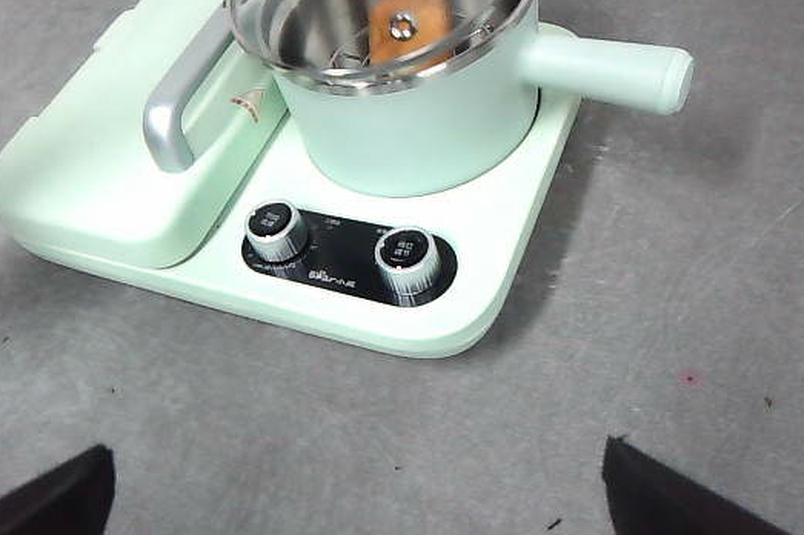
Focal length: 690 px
Operator: You're trying to reach the potatoes at 411,23. Move left or right?
Robot: right
Operator: Determine the axial distance between the fingertips and the potatoes at 411,23. Use millimetres. Digits only.
Robot: 285
Operator: What's the vertical misalignment between the gripper heading and the potatoes at 411,23, seen in the wrist cam in millimetres? Digits only. Count up as positive.
Robot: 75
